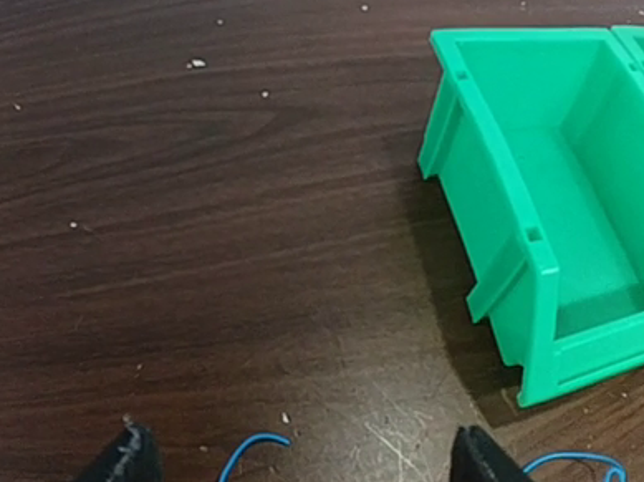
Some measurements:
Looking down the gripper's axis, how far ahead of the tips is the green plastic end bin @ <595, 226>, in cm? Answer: around 19 cm
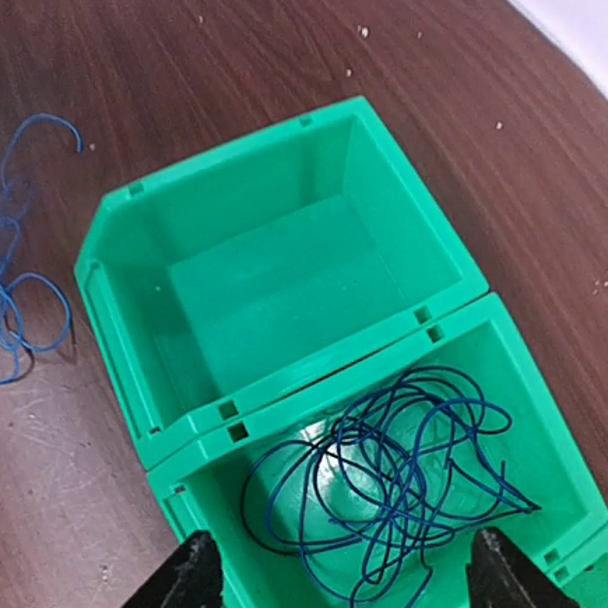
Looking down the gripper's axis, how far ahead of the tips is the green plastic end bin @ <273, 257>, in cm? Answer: around 21 cm
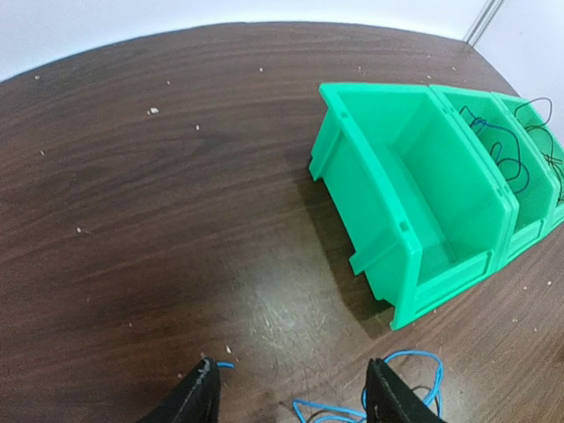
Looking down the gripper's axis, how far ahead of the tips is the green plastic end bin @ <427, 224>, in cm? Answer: around 18 cm
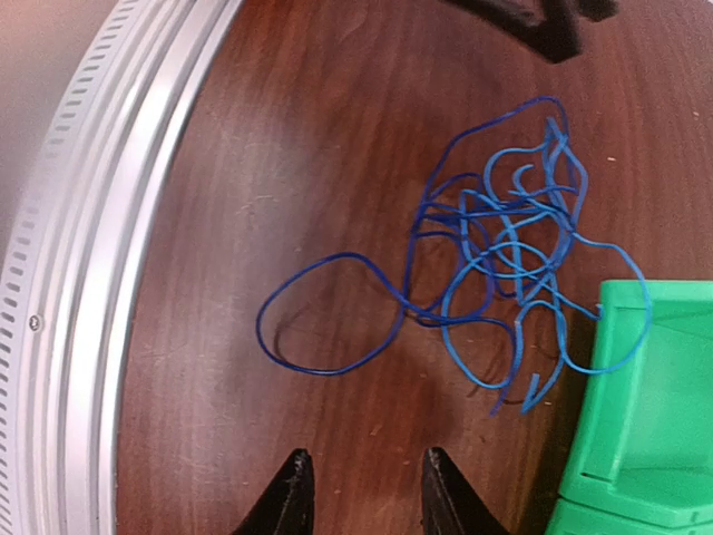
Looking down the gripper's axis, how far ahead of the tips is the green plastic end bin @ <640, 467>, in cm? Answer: around 5 cm
